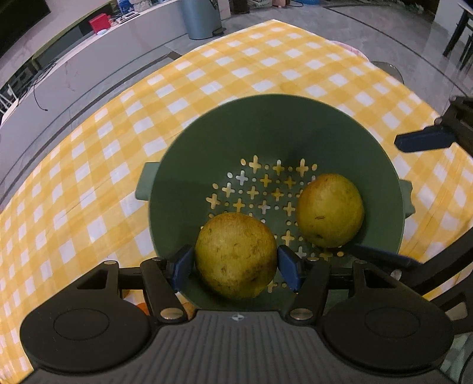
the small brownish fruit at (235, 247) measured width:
5.3 cm
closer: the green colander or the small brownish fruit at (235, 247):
the small brownish fruit
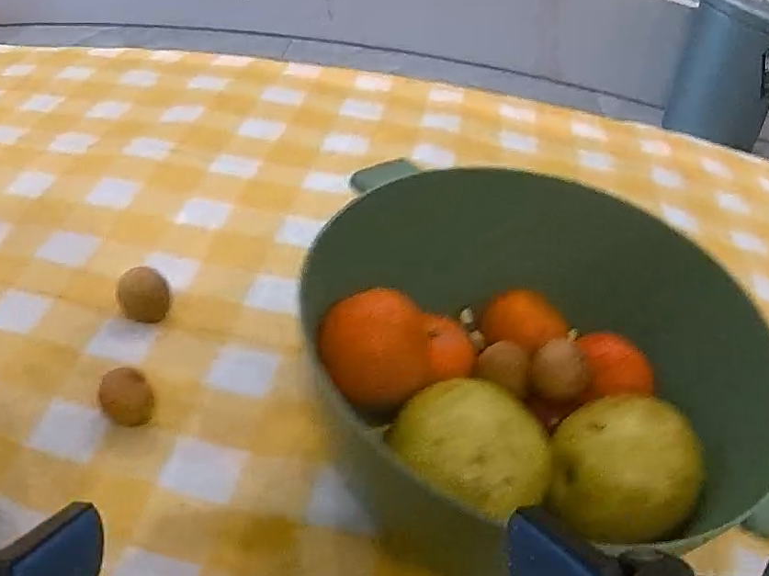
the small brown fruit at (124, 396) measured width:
2.4 cm
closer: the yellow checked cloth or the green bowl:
the green bowl
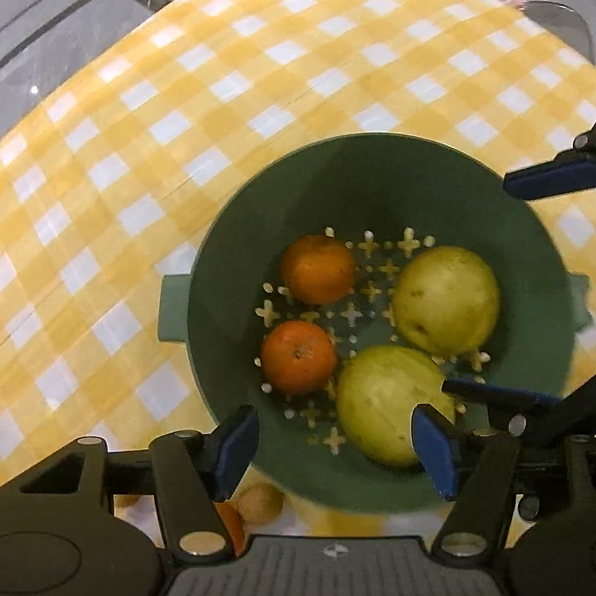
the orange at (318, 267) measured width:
4.5 cm
